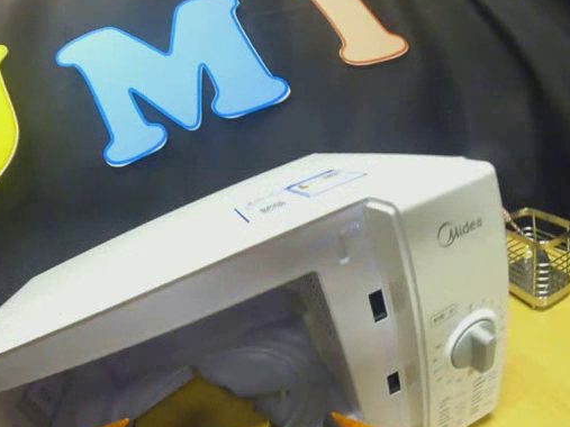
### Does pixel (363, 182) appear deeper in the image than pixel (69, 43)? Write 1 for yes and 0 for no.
0

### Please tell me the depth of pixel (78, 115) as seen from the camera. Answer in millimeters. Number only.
546

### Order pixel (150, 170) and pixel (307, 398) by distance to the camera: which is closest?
pixel (307, 398)

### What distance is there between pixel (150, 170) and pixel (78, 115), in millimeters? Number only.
177

